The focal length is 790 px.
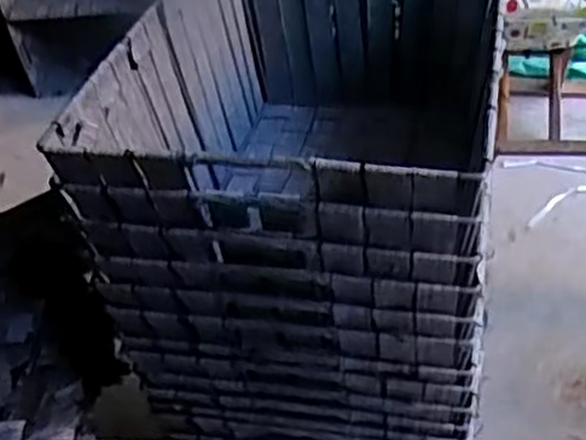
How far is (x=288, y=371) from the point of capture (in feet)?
1.88

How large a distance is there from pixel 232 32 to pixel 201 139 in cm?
13.4

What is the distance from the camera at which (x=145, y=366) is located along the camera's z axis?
594 millimetres

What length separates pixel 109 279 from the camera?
20.81 inches

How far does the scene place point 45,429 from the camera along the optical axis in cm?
57.4

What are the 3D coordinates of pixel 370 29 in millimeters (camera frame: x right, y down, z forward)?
(75, -185, 770)

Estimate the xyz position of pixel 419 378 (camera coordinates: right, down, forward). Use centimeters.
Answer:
(8.6, 10.8, 53.7)

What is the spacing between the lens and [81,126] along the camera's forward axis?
0.51 m

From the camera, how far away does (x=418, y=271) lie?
46.6 cm

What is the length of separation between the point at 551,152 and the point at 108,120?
1.09m

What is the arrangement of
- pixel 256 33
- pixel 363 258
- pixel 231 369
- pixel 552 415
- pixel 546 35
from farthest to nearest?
pixel 546 35, pixel 552 415, pixel 256 33, pixel 231 369, pixel 363 258

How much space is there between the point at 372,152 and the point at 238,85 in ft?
0.48

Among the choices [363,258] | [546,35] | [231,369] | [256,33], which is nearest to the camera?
[363,258]

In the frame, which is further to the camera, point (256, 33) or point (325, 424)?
point (256, 33)

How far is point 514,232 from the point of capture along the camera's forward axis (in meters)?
1.32

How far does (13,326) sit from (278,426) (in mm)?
214

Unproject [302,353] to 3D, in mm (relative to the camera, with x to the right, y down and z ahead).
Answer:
(7, 93, 552)

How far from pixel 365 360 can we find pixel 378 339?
0.03 m

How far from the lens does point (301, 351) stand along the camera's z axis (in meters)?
0.55

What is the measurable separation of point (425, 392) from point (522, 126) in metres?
1.05

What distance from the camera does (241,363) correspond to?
1.886ft

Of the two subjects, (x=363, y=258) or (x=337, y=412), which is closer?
(x=363, y=258)

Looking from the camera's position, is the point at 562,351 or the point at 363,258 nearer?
the point at 363,258
